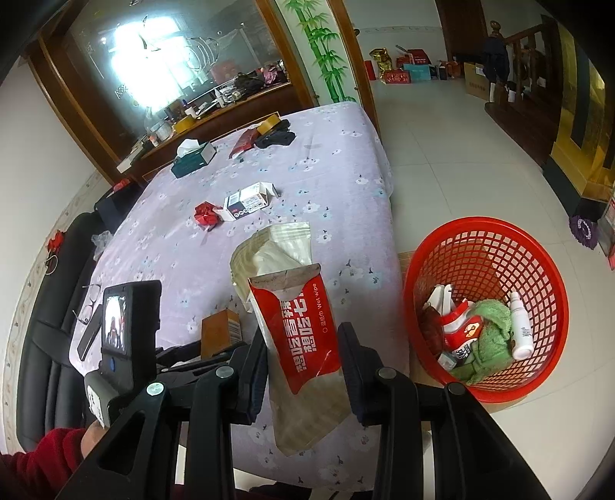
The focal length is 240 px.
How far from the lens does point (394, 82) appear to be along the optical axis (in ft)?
8.717

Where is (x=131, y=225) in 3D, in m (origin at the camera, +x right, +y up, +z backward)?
(-0.591, 0.140, -0.647)

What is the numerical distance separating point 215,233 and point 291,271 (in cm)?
34.2

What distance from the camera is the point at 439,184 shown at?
50.51 inches

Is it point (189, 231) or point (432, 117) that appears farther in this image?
point (432, 117)

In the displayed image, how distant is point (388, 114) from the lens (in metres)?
2.028

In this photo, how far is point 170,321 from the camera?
13.27 inches

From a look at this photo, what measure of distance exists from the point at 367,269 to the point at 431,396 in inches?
8.16

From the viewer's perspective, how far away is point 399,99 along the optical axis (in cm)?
221.9

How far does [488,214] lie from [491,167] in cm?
54.2

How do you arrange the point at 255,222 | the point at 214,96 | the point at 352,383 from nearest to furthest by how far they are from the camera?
1. the point at 352,383
2. the point at 255,222
3. the point at 214,96

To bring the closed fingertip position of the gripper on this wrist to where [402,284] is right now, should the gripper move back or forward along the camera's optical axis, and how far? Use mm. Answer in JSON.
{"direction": "forward", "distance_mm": 120}

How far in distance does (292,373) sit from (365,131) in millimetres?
533

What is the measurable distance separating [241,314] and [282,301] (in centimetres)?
20.1

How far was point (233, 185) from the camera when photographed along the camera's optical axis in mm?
506

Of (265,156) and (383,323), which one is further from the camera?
(265,156)

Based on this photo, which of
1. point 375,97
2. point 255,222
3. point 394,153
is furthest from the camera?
point 375,97

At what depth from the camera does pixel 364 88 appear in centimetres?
72.0

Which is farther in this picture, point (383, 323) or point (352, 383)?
point (383, 323)

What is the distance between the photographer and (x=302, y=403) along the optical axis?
0.337 ft

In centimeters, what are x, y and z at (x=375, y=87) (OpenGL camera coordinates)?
(109.4, 270.9, -269.8)

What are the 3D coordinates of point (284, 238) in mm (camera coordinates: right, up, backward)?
(-11, 15, -134)

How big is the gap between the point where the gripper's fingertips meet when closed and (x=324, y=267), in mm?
167

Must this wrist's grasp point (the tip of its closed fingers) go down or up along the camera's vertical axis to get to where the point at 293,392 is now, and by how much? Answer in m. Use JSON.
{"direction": "down", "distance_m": 0.024}

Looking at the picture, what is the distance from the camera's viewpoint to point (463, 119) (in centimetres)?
163.4

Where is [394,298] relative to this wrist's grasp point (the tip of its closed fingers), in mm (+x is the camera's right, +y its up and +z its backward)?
(96, 2, -107)

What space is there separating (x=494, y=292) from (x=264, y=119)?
1000 millimetres
